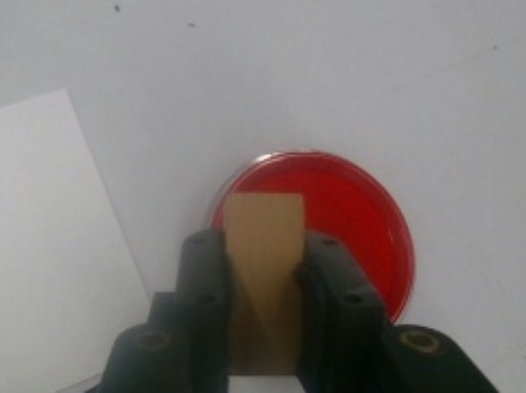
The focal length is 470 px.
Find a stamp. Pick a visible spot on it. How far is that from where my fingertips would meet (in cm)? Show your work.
Where the fingertips would meet: at (256, 291), depth ≈ 11.2 cm
Stamp: at (265, 280), depth ≈ 9.9 cm
Ahead = object depth - fingertip depth = 9.9 - 11.2 = -1.3 cm
Right of the fingertips ≈ 0.1 cm
Down from the fingertips ≈ -0.3 cm
Distance = sqrt(ahead^2 + right^2 + down^2) = sqrt((-1.3)^2 + 0.1^2 + (-0.3)^2) = 1.3 cm
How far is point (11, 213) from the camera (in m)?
0.164
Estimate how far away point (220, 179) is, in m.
0.180
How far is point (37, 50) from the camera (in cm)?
18.0
